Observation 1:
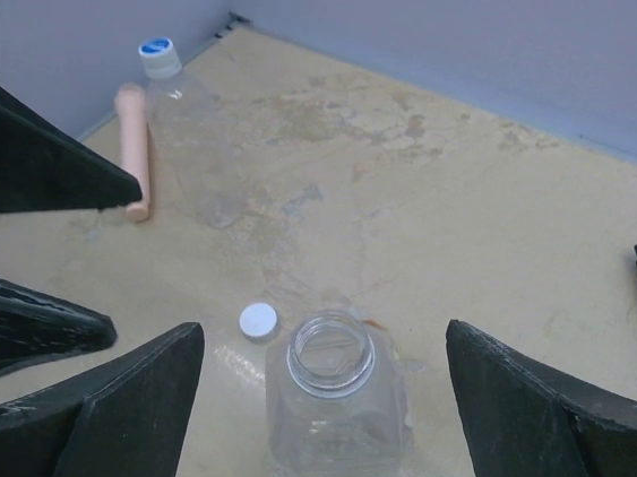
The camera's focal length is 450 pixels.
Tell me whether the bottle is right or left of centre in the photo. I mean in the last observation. Left.
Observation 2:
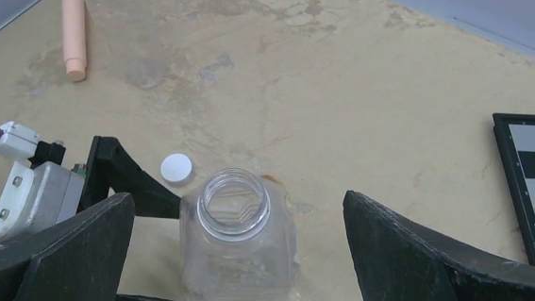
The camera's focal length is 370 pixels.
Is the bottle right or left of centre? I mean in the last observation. Left.
